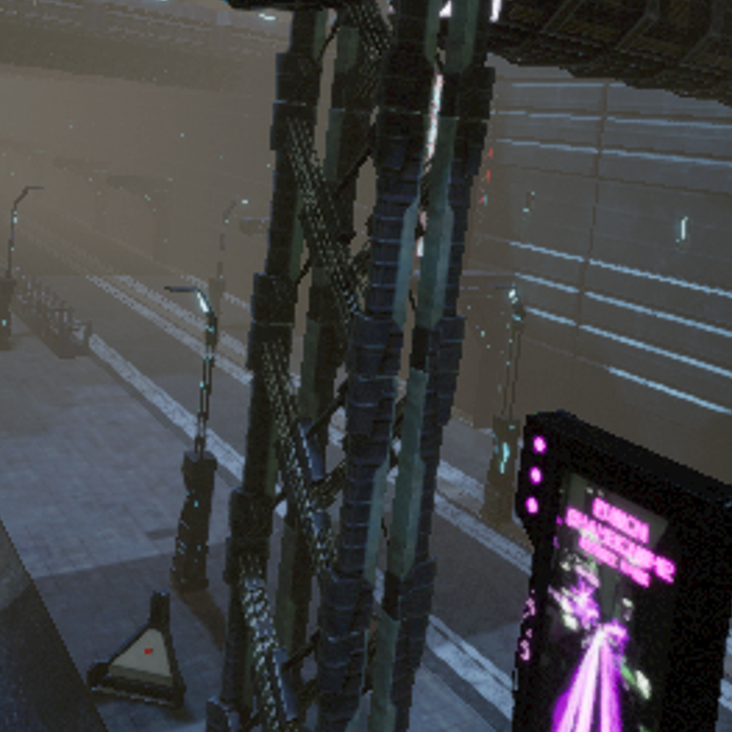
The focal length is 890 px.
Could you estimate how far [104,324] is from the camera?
37351 millimetres

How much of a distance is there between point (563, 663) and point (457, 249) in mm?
4454

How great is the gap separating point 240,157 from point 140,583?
30470 mm

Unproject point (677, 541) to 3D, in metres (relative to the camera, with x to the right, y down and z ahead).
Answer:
(2.73, 1.45, 7.96)

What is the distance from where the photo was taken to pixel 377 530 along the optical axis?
10882mm

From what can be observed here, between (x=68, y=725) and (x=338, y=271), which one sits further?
(x=68, y=725)

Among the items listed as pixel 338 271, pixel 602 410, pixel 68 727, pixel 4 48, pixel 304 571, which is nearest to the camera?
pixel 338 271

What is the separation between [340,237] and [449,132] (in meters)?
1.83

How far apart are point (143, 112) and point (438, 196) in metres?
50.6

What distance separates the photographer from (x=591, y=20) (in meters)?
10.8

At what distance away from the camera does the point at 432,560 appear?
453 inches

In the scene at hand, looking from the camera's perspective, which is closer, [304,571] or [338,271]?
[338,271]

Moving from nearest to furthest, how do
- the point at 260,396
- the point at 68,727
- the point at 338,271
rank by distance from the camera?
1. the point at 338,271
2. the point at 260,396
3. the point at 68,727

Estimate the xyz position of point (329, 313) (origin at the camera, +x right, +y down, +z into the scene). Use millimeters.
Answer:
(-472, -841, 12786)

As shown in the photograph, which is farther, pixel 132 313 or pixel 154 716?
pixel 132 313

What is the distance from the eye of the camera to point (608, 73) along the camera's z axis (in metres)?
12.7

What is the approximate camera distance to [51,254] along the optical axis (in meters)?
52.1

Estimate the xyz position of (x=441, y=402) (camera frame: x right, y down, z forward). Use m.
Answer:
(0.93, 0.34, 10.88)

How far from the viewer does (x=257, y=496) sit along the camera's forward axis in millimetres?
13029

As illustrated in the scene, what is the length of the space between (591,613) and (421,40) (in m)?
6.09

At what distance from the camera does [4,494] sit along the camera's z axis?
2139cm

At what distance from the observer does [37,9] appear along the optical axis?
124ft

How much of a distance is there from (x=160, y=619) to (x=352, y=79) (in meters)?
8.90
